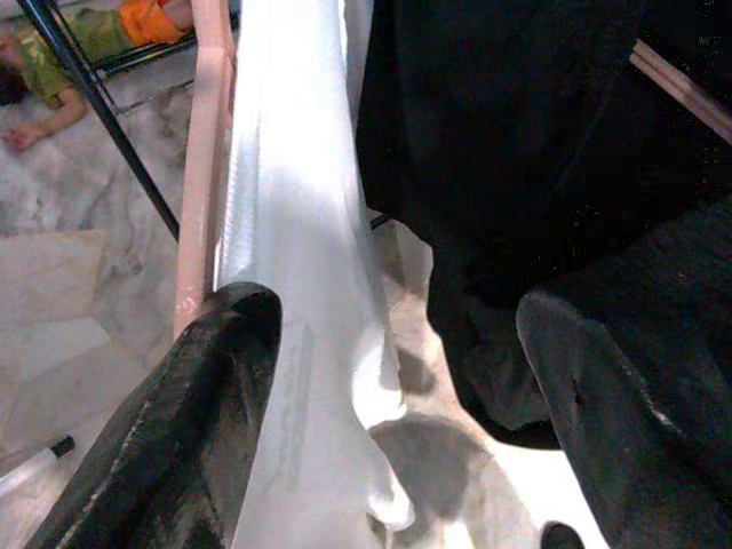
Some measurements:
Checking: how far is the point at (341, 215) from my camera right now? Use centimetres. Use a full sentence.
From the lens, the point at (341, 215) is about 28.4 centimetres away.

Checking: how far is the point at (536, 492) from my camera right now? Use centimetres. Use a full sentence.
From the lens, the point at (536, 492) is about 69.9 centimetres away.

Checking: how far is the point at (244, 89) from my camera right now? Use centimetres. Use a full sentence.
From the lens, the point at (244, 89) is about 15.0 centimetres away.

